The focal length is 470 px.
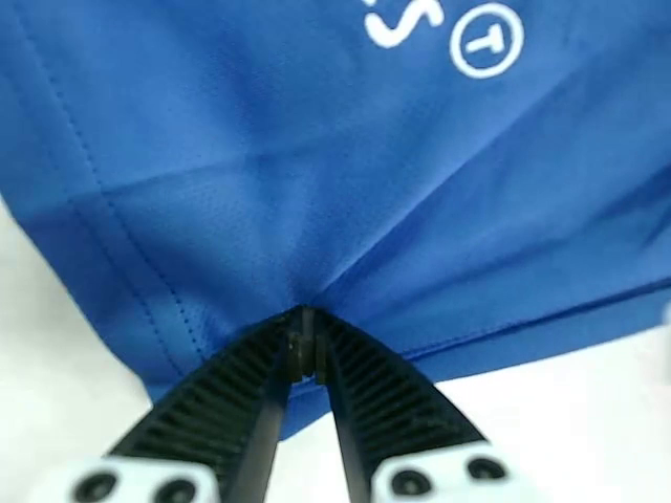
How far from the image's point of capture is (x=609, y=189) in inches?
4.50

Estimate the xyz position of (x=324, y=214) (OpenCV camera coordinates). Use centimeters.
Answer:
(-0.2, -0.8, 10.5)

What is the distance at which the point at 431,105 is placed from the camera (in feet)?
0.32

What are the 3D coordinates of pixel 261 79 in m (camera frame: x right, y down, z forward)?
(-0.014, -0.033, 0.091)

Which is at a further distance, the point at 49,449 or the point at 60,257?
the point at 49,449

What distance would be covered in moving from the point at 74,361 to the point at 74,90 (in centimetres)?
6.7

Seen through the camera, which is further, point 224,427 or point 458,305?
point 458,305

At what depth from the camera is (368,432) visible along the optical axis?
0.08 meters

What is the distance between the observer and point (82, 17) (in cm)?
8.3

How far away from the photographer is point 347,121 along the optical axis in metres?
0.10

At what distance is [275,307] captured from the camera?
11.6 cm

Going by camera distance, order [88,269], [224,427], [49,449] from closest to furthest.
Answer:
1. [224,427]
2. [88,269]
3. [49,449]

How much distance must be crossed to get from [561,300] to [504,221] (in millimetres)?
29

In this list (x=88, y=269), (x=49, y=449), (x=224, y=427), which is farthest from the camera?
(x=49, y=449)

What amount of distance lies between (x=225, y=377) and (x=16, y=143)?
0.06m

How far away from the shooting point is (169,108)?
0.09 m

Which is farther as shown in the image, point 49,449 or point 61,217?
point 49,449

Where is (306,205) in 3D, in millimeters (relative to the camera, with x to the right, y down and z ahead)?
(-6, -10, 104)

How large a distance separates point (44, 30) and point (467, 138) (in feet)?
0.27

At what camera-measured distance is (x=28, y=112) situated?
89mm

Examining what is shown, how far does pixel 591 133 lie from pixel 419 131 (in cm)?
4.1

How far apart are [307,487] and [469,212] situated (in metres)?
0.09

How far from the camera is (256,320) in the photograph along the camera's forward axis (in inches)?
4.59
